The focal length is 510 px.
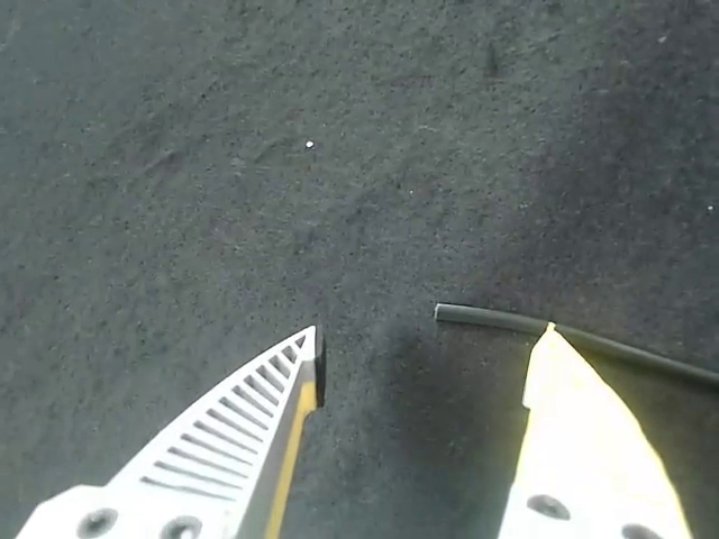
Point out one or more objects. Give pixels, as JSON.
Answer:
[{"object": "black cable", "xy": [443, 313]}]

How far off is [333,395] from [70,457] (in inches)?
4.50

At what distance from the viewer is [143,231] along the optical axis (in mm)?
221

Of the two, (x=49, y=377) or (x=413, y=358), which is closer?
(x=413, y=358)

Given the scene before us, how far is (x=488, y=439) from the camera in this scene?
16.1 centimetres

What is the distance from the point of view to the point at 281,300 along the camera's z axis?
0.636 ft

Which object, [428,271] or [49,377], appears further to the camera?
[49,377]

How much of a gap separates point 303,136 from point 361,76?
0.110 feet

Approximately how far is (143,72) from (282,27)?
2.90 inches

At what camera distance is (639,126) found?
0.559 ft

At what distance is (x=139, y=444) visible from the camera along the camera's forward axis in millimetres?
197

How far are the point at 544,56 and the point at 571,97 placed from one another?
2.0 centimetres

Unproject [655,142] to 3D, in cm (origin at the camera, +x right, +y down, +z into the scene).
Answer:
(9.7, -4.1, 16.8)

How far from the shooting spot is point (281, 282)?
196 mm

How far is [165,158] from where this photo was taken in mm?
228

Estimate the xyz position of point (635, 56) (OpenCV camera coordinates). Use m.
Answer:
(0.096, -0.073, 0.177)

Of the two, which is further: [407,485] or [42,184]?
[42,184]

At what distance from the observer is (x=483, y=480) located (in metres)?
0.158
